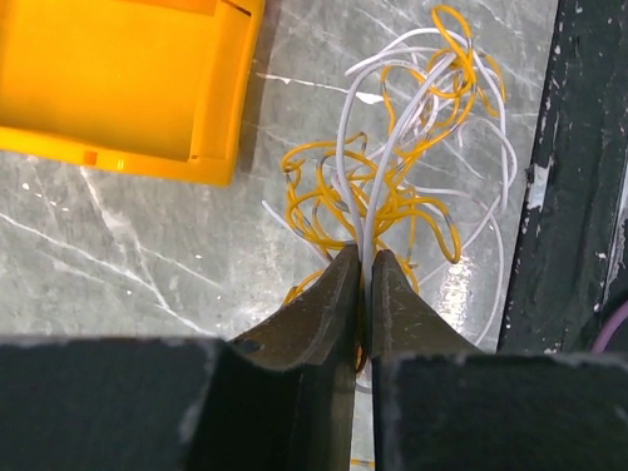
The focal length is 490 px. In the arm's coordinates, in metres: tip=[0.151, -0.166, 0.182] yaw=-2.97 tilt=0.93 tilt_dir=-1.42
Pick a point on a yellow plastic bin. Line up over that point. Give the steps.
Yellow plastic bin: at (122, 35)
Where the gripper would land: (369, 260)
Offset right in the image ~ -0.166 m
Offset up in the image ~ 0.132 m
Image right, in the arm's axes = (cos(yaw), sin(yaw)) = (cos(-2.97), sin(-2.97)) = (-0.985, -0.171)
Image up, in the arm's axes = (-sin(yaw), cos(yaw)) = (0.171, -0.985)
Move = offset right * image right + offset up * image up = -0.166 * (-0.985, -0.171) + 0.132 * (0.171, -0.985) = (0.186, -0.102) m
Target = tip + move = (0.151, -0.166) + (0.186, -0.102) = (0.337, -0.268) m
Distance to move = sqrt(0.186**2 + (-0.102)**2) = 0.212 m
Already lined up (within 0.02 m)? 0.212 >= 0.02, so no
